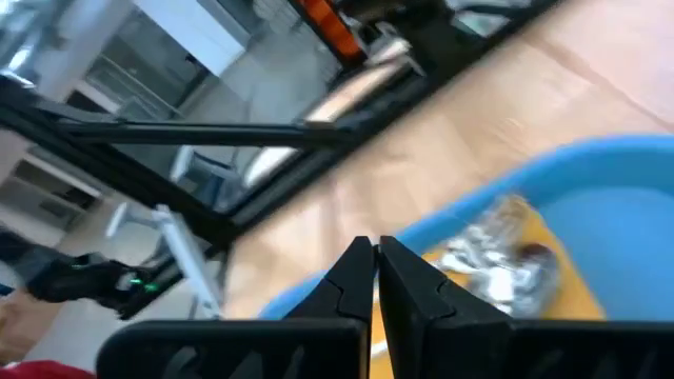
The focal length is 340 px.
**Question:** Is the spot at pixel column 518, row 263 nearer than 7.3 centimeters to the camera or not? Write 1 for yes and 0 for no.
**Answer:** 0

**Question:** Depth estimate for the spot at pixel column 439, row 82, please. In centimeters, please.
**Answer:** 35.3

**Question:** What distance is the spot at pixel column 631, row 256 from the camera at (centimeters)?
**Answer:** 16.8

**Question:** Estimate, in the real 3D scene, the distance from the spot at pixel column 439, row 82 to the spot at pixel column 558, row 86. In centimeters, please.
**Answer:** 11.9

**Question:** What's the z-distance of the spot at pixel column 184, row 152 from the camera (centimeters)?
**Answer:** 169.5

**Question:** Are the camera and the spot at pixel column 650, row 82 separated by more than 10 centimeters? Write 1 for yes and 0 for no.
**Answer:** 1

